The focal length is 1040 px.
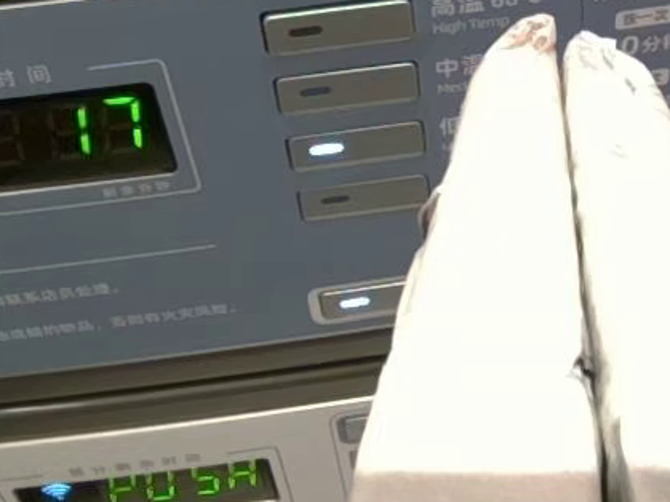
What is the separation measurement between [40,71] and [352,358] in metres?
0.134

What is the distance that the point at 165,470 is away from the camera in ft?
1.194

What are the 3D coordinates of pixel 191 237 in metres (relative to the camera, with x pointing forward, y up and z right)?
(0.282, 0.004, -0.037)

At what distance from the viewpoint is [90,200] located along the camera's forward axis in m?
0.270

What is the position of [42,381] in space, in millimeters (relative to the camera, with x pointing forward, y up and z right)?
(325, -37, -84)

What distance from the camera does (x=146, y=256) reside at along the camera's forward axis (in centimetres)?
28.7

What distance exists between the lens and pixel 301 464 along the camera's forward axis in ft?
1.206

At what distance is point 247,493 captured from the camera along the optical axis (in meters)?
0.378

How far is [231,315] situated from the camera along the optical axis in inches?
12.08

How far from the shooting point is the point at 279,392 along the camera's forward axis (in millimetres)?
336

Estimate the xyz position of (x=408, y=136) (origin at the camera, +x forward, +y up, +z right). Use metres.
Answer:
(0.259, 0.029, 0.019)

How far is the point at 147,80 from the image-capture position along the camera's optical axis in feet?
0.797

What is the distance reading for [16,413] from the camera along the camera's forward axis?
336 millimetres
